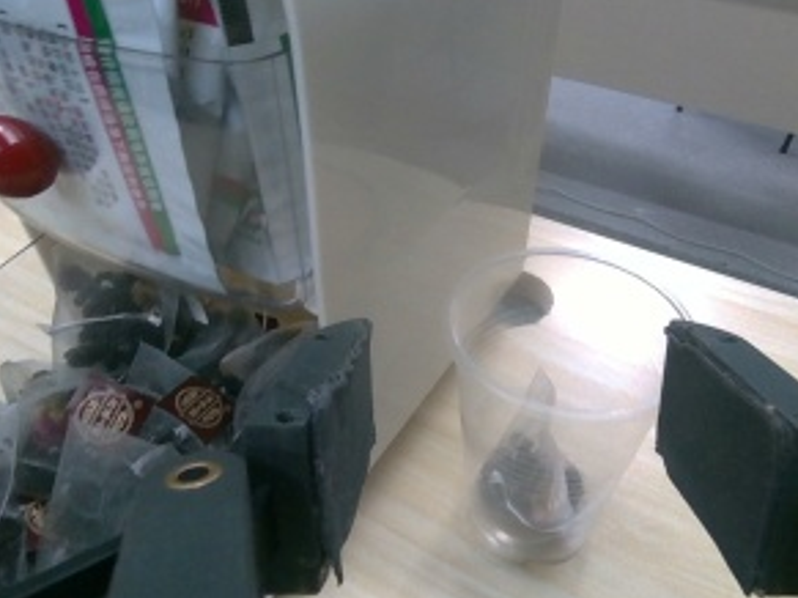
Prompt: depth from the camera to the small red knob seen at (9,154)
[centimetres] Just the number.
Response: 12.5

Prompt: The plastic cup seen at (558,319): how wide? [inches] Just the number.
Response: 1.9

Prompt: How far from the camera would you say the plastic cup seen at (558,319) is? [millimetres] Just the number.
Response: 189

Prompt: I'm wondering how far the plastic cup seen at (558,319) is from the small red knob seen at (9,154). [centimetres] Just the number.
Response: 14.6

